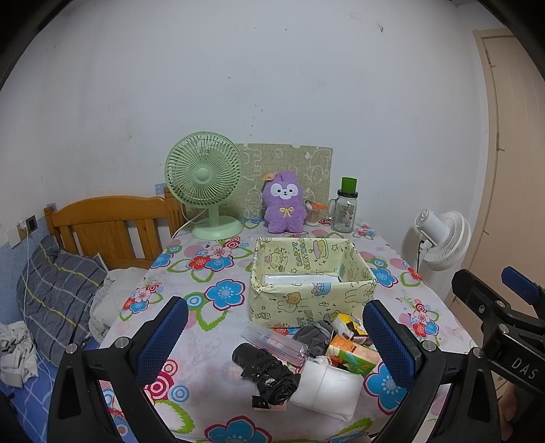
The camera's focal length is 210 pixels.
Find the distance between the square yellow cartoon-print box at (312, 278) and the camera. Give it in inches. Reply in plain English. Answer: The square yellow cartoon-print box at (312, 278) is at a depth of 17.4 inches.
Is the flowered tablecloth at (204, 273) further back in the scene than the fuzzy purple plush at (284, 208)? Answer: No.
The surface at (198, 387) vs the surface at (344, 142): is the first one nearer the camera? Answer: Yes.
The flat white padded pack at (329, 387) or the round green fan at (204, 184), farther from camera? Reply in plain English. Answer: Of the flat white padded pack at (329, 387) and the round green fan at (204, 184), the one with the larger depth is the round green fan.
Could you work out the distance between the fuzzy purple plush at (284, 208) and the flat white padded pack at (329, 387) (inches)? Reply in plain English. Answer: Taking depth into account, the fuzzy purple plush at (284, 208) and the flat white padded pack at (329, 387) are 21.1 inches apart.
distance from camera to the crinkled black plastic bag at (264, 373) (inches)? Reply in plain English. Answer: Seen from the camera, the crinkled black plastic bag at (264, 373) lies at a depth of 8.4 inches.
